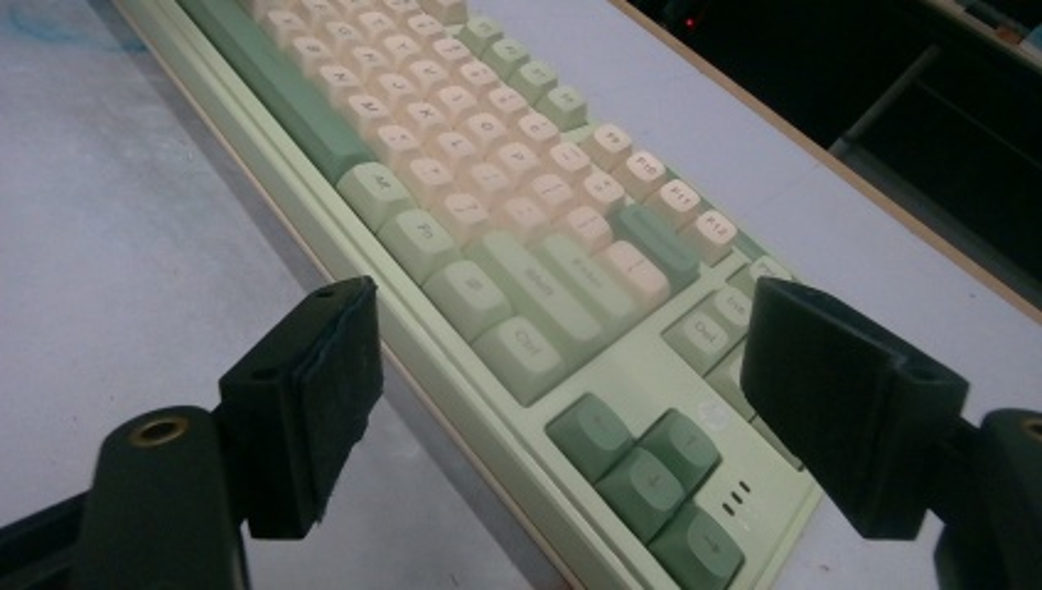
Swinging the camera left or right: which one points it more away from the wide green key at (335,148)? right
Is the wide green key at (335,148)'s center x pixel coordinate less than the Ctrl key at (514,350)'s? yes
After a quarter turn clockwise of the image, which of the Ctrl key at (514,350) or the wide green key at (335,148) lies closer to the right edge? the wide green key
